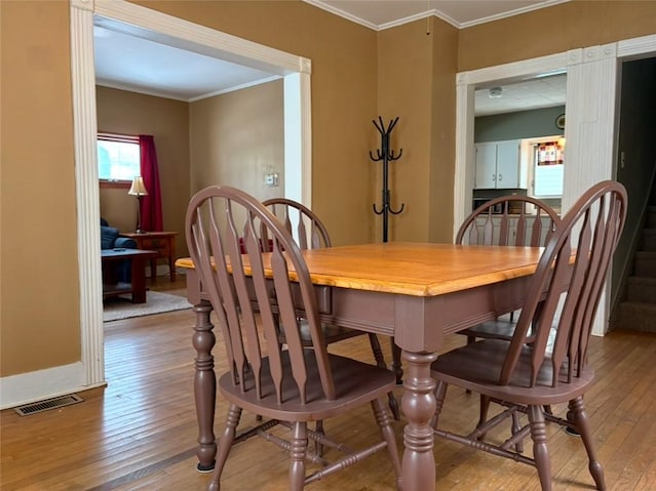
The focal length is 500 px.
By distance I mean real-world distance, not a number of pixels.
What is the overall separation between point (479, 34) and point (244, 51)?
1991 mm

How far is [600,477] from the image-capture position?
1.54 metres

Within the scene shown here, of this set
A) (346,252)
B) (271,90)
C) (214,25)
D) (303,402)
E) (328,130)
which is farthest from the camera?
(271,90)

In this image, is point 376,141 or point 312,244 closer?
point 312,244

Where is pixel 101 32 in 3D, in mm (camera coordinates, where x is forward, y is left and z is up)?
(4193, 1915, 1803)

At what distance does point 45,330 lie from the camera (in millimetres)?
2374

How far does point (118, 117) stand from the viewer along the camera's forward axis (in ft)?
20.4

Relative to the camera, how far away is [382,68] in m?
4.17

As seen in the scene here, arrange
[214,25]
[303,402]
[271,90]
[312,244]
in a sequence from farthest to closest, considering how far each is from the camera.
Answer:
[271,90] > [214,25] > [312,244] > [303,402]

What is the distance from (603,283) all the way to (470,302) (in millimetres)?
485

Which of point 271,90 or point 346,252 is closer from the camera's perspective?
point 346,252

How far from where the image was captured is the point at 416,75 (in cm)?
394

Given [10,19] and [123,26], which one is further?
[123,26]

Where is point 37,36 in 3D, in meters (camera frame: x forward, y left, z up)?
(2.29, 1.34, 0.97)

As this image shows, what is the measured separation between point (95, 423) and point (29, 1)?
1.91 metres

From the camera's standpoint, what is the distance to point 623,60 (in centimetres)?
344

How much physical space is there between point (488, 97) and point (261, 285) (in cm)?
648

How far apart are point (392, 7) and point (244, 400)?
132 inches

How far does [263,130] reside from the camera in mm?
5934

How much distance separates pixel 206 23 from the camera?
299 centimetres

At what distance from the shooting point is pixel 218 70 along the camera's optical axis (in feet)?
17.8

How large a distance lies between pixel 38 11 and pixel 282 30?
5.21 feet

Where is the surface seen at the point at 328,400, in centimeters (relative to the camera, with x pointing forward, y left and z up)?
(127, 0, -40)
